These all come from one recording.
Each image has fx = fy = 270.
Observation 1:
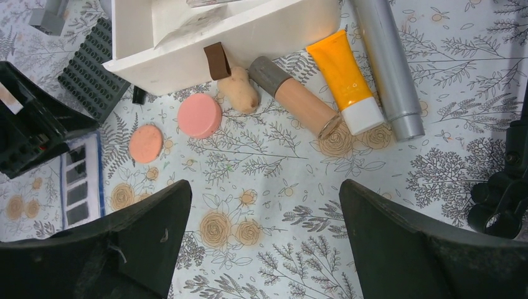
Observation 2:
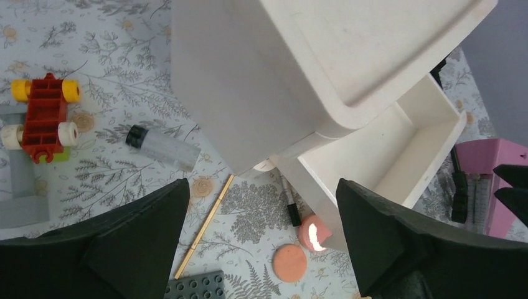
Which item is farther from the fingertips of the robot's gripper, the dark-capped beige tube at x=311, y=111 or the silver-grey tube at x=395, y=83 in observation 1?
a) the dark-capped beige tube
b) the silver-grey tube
b)
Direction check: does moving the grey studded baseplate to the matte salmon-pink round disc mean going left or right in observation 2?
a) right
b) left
a)
